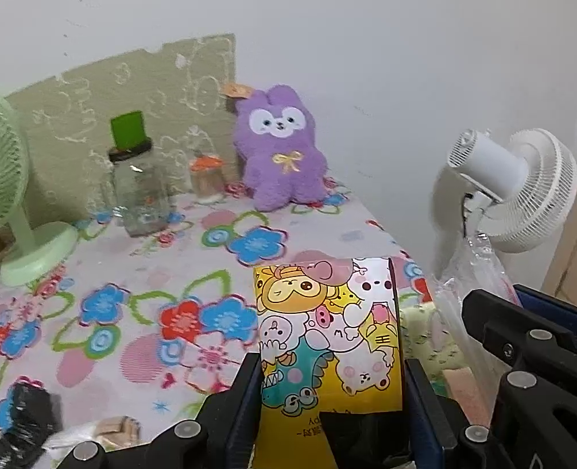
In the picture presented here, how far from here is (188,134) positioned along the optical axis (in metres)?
0.606

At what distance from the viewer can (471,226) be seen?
26.67 inches

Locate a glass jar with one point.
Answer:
(140, 192)

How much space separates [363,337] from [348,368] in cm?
1.1

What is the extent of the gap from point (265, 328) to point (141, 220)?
1.502 feet

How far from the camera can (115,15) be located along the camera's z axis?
46.1 centimetres

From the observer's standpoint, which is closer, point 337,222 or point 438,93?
point 337,222

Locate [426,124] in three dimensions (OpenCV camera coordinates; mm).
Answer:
(296, -249, 711)

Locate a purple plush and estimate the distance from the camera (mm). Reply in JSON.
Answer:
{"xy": [281, 146], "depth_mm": 535}

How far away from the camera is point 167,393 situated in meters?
0.282

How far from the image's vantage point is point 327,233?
48.3 centimetres

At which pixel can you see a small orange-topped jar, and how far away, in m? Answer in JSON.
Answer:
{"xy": [206, 177], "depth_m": 0.567}

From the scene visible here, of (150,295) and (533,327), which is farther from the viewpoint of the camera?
(150,295)

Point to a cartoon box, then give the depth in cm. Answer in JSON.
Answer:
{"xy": [329, 337], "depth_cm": 10.2}

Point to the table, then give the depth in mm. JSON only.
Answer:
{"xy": [119, 330], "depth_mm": 353}

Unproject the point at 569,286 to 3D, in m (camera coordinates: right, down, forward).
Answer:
(0.986, 0.159, 0.952)

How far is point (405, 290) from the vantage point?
0.371 meters

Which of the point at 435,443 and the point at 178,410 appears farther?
the point at 178,410

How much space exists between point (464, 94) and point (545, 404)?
81.1cm

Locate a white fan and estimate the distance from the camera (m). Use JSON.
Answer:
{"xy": [515, 187], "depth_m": 0.597}

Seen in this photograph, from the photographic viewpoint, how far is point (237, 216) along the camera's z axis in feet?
1.794

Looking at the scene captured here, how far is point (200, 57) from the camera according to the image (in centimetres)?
54.4

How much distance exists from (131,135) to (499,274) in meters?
0.486
